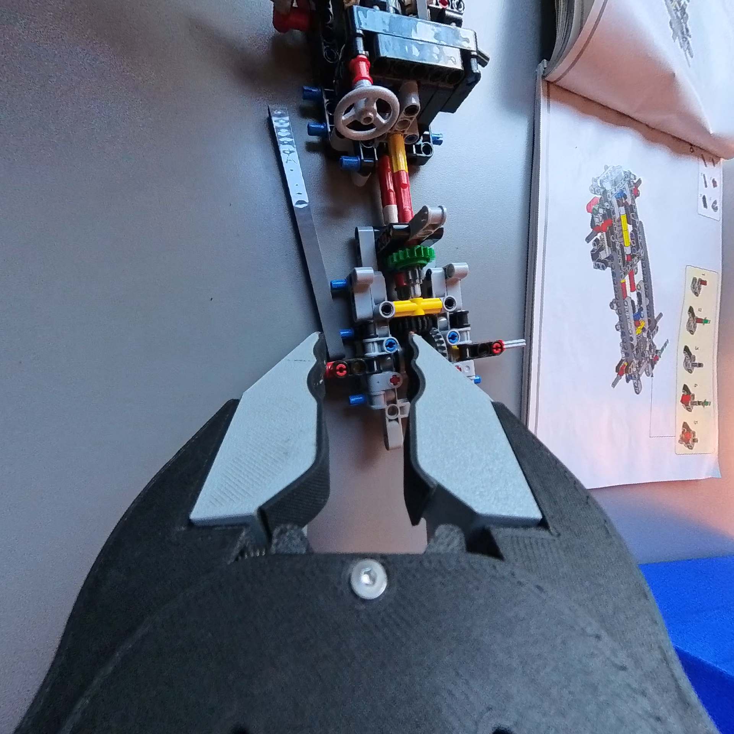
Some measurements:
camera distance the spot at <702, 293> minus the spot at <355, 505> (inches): 3.3
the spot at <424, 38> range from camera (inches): 4.5
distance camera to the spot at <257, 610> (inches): 1.8
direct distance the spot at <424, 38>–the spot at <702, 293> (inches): 11.2
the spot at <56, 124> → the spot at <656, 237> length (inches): 13.8
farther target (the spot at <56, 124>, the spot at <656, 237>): spot at <656, 237>
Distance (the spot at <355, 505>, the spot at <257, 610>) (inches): 4.7
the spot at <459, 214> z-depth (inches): 7.0
